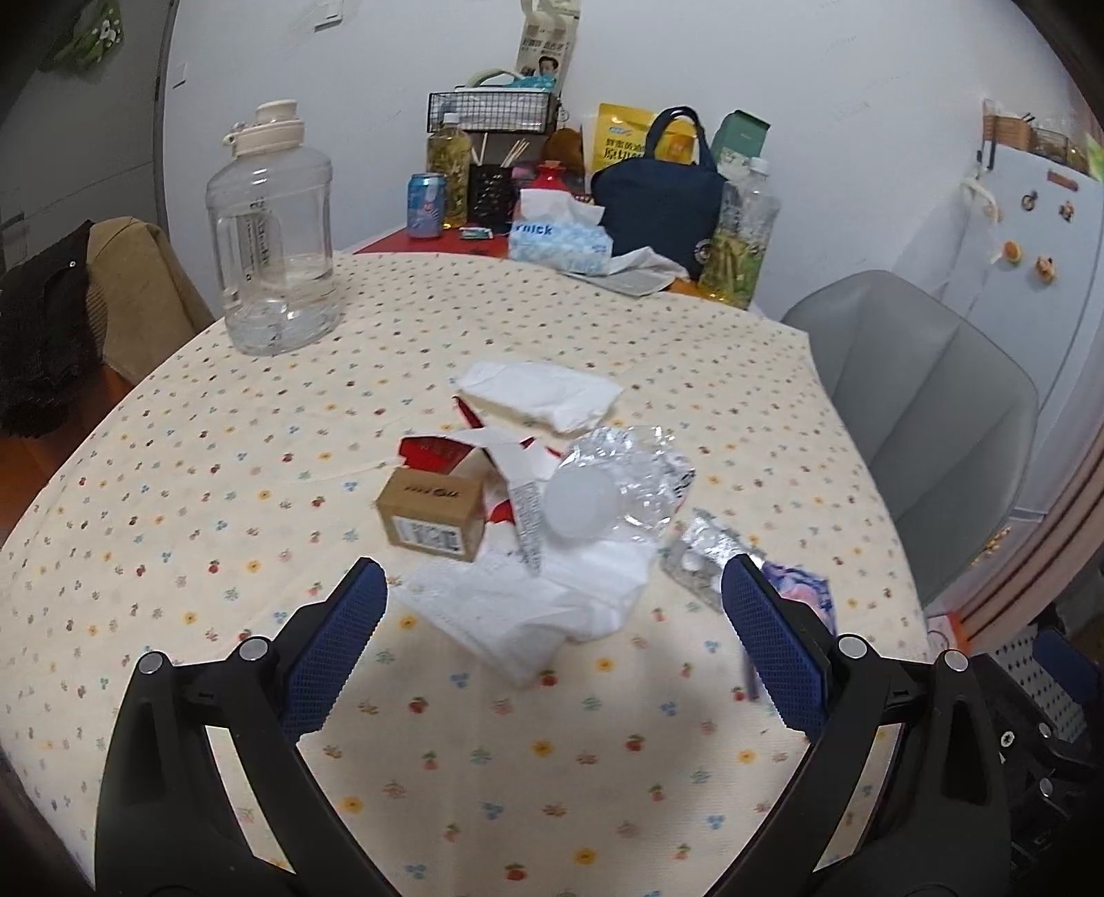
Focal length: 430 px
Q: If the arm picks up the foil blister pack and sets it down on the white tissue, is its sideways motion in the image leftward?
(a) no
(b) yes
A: (b) yes
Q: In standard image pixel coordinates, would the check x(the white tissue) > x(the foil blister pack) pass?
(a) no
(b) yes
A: (a) no
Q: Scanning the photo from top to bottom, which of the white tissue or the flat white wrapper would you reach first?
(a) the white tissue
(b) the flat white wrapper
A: (a) the white tissue
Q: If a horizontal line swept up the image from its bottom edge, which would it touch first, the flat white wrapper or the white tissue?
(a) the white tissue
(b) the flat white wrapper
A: (b) the flat white wrapper
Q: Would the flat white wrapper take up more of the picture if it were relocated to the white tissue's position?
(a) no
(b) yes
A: (a) no
